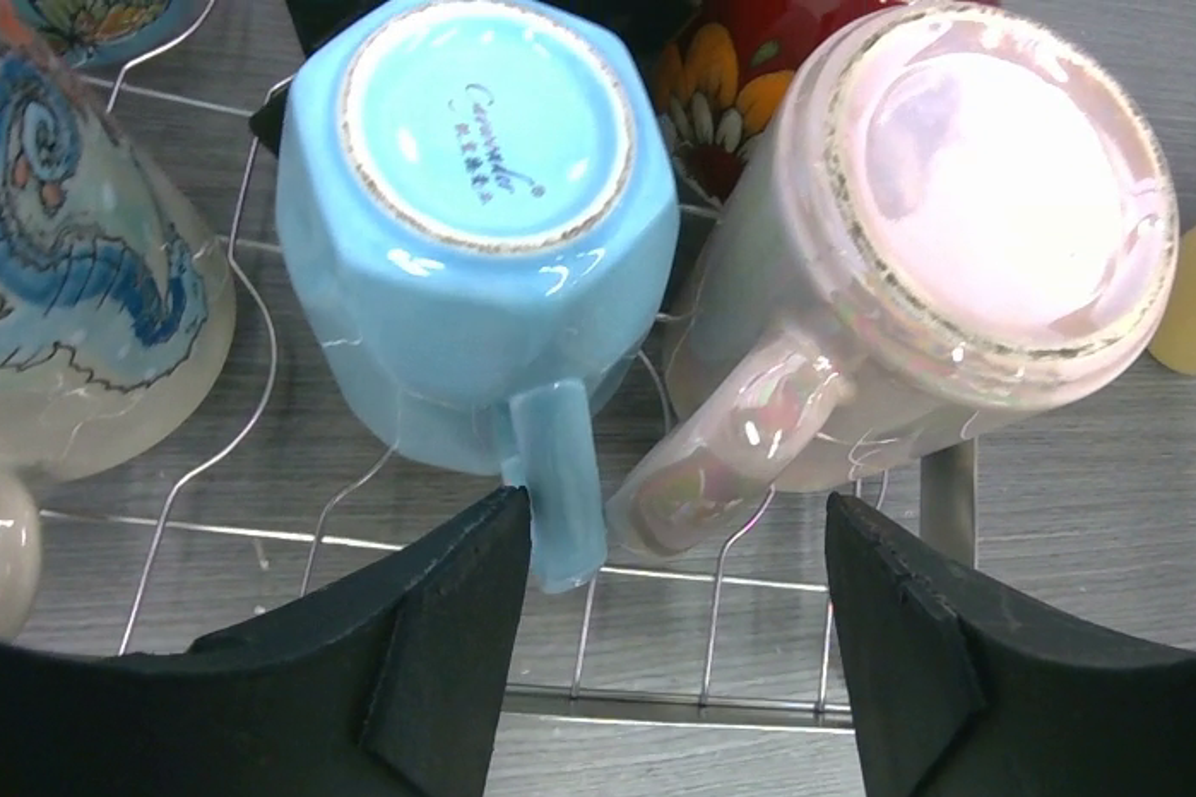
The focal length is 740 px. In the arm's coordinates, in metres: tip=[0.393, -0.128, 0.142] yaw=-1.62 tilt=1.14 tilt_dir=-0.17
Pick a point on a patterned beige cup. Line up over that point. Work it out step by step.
Patterned beige cup: pixel (67, 293)
Spot straight below the gripper: (677, 503)
Gap right in the image ≈ -0.113 m
Gap up in the image ≈ 0.033 m
Image right, in the arm's axes = (cos(yaw), sin(yaw)) = (cos(-1.62), sin(-1.62)) = (-0.049, -0.999)
Image up, in the arm's axes = (-sin(yaw), cos(yaw)) = (0.999, -0.049)
Move = gap right × image right + gap up × image up = -0.113 × (-0.049, -0.999) + 0.033 × (0.999, -0.049) = (0.039, 0.111) m
Target = tip + move = (0.393, -0.128) + (0.039, 0.111) = (0.432, -0.017) m
Distance to move = √(0.039² + 0.111²) = 0.118 m
Lined up to begin with (within 0.02 m)? 0.118 ≥ 0.02, so no
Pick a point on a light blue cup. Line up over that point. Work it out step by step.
Light blue cup: pixel (478, 188)
Spot straight below the gripper: (677, 503)
Gap right in the image ≈ -0.042 m
Gap up in the image ≈ 0.044 m
Image right, in the arm's axes = (cos(yaw), sin(yaw)) = (cos(-1.62), sin(-1.62)) = (-0.049, -0.999)
Image up, in the arm's axes = (-sin(yaw), cos(yaw)) = (0.999, -0.049)
Move = gap right × image right + gap up × image up = -0.042 × (-0.049, -0.999) + 0.044 × (0.999, -0.049) = (0.046, 0.040) m
Target = tip + move = (0.393, -0.128) + (0.046, 0.040) = (0.439, -0.088) m
Distance to move = √(0.046² + 0.040²) = 0.061 m
Lined up to begin with (within 0.02 m)? 0.061 ≥ 0.02, so no
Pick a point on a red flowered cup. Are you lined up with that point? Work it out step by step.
Red flowered cup: pixel (734, 69)
Spot straight below the gripper: (677, 503)
Gap right in the image ≈ 0.022 m
Gap up in the image ≈ 0.128 m
Image right, in the arm's axes = (cos(yaw), sin(yaw)) = (cos(-1.62), sin(-1.62)) = (-0.049, -0.999)
Image up, in the arm's axes = (-sin(yaw), cos(yaw)) = (0.999, -0.049)
Move = gap right × image right + gap up × image up = 0.022 × (-0.049, -0.999) + 0.128 × (0.999, -0.049) = (0.127, -0.028) m
Target = tip + move = (0.393, -0.128) + (0.127, -0.028) = (0.520, -0.156) m
Distance to move = √(0.127² + (-0.028)²) = 0.130 m
Lined up (within 0.02 m)? 0.130 ≥ 0.02, so no
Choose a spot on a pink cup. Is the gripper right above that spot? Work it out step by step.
Pink cup: pixel (974, 206)
Spot straight below the gripper: (677, 503)
Gap right in the image ≈ 0.043 m
Gap up in the image ≈ 0.048 m
Image right, in the arm's axes = (cos(yaw), sin(yaw)) = (cos(-1.62), sin(-1.62)) = (-0.049, -0.999)
Image up, in the arm's axes = (-sin(yaw), cos(yaw)) = (0.999, -0.049)
Move = gap right × image right + gap up × image up = 0.043 × (-0.049, -0.999) + 0.048 × (0.999, -0.049) = (0.046, -0.045) m
Target = tip + move = (0.393, -0.128) + (0.046, -0.045) = (0.439, -0.173) m
Distance to move = √(0.046² + (-0.045)²) = 0.064 m
Lined up (within 0.02 m)? 0.064 ≥ 0.02, so no
